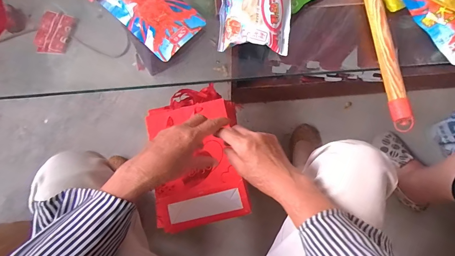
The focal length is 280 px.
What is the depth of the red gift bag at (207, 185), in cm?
62.7
